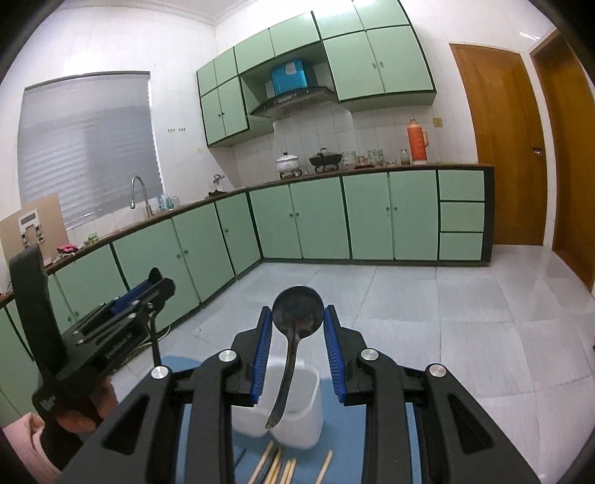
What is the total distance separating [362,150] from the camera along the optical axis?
196.5 centimetres

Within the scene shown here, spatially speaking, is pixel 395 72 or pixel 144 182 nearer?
pixel 395 72

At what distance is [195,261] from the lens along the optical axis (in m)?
1.585

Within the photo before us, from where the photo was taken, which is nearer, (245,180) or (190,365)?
(190,365)

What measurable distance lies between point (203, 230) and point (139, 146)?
1.066m

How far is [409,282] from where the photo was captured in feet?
4.761

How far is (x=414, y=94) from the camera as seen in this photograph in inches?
48.78

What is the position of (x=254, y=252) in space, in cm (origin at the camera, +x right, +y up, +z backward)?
(-42.5, 1.0, -221.5)

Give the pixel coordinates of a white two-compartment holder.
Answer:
(297, 410)

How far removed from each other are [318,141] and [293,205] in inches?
31.23

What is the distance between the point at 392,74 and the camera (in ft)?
3.913

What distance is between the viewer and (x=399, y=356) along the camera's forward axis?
35.54 inches

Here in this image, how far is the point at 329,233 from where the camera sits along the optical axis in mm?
1893

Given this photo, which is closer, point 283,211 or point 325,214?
point 325,214

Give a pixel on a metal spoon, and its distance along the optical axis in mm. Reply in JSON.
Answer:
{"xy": [297, 315], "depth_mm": 120}

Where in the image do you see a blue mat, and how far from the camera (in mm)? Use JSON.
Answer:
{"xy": [346, 447], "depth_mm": 220}

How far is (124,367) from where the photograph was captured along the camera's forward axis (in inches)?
39.86

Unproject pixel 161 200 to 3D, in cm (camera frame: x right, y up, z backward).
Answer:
(-124.1, 48.2, -178.7)

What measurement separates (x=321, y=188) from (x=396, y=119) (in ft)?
3.322

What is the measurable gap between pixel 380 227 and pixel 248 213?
1216mm
